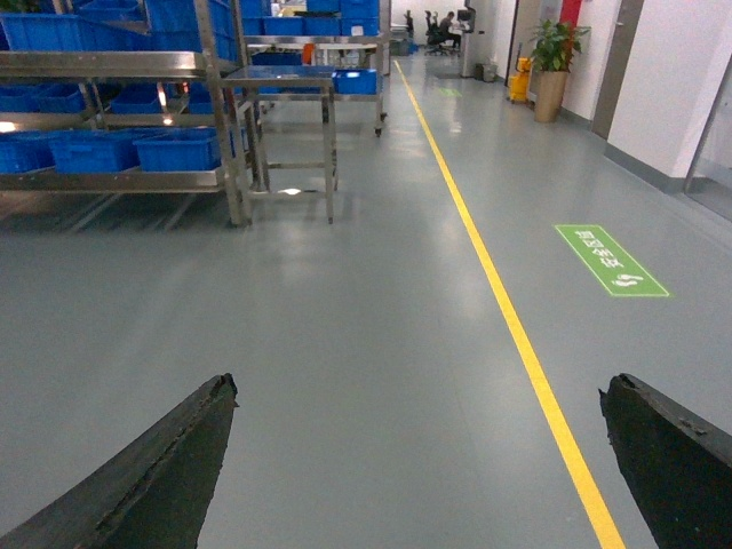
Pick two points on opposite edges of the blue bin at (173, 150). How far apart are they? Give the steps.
Real size ~ 38.5 cm
Edges: (139, 153), (219, 148)
Apparent size = sqrt((219 - 139)**2 + (153 - 148)**2) = 80 px
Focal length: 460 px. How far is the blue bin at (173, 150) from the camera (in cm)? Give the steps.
Depth = focal length * real size / apparent size = 460 * 38.5 / 80 = 221.4 cm
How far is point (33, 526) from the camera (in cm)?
6.1
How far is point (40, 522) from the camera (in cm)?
6.2
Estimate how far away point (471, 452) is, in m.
1.302
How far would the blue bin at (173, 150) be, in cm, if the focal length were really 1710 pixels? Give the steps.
Depth = focal length * real size / apparent size = 1710 * 38.5 / 80 = 822.9 cm
